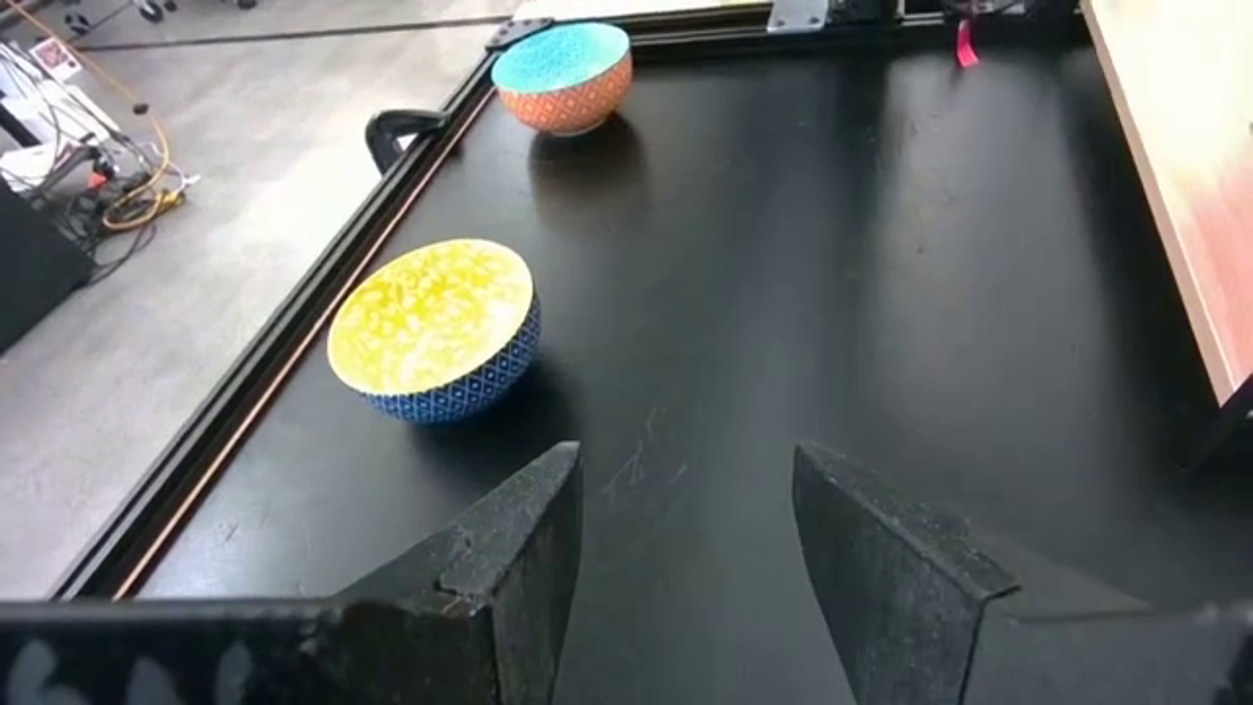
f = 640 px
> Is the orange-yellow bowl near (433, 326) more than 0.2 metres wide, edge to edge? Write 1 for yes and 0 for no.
0
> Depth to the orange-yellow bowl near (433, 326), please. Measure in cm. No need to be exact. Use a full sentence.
The orange-yellow bowl near (433, 326) is at a depth of 41 centimetres.
